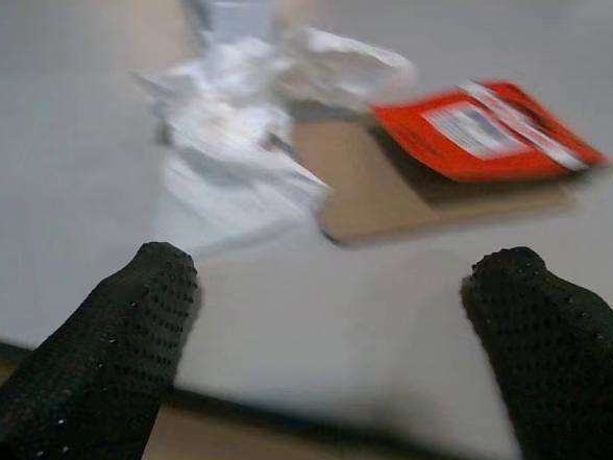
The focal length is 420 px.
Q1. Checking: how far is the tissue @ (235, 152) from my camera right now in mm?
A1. 123 mm.

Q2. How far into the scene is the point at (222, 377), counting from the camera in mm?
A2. 88 mm.

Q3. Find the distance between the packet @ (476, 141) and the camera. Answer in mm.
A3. 130 mm.

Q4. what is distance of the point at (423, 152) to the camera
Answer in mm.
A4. 126 mm.

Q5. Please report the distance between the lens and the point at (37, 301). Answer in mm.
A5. 101 mm.

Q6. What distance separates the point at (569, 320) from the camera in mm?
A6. 68 mm.

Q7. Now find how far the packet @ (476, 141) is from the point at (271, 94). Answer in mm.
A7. 67 mm.

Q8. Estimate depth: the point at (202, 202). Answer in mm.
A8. 116 mm.

